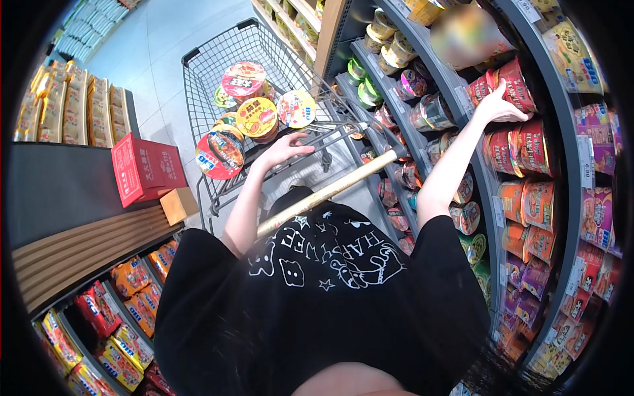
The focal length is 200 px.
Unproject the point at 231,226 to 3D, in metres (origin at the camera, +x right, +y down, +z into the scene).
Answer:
(-0.164, 0.050, 0.356)

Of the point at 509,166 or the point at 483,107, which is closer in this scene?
the point at 483,107

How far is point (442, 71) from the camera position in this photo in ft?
1.207

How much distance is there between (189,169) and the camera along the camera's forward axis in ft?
3.965

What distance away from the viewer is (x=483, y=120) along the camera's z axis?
0.920 feet

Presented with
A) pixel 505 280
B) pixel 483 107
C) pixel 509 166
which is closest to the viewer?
pixel 483 107

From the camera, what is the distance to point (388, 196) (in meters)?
1.186

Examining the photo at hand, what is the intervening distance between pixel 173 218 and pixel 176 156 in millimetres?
435

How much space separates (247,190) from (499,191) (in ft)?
2.178

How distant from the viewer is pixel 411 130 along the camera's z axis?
2.180 feet

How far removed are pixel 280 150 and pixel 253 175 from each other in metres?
0.080

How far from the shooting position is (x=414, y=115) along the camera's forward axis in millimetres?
634

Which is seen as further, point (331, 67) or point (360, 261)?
point (331, 67)

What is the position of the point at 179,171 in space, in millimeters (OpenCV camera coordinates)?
(-956, -197, 1156)

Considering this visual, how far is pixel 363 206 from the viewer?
138.7 centimetres

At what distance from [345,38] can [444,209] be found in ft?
2.287

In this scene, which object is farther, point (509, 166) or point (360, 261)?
point (509, 166)

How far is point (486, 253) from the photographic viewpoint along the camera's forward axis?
0.685 m

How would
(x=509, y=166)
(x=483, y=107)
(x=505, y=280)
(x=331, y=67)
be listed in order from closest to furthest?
(x=483, y=107) < (x=509, y=166) < (x=505, y=280) < (x=331, y=67)

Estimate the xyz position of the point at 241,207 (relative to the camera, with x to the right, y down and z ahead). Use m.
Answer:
(-0.146, 0.015, 0.369)

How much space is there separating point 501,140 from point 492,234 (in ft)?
0.994

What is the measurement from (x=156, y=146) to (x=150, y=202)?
0.358m

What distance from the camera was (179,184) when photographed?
1.132 m
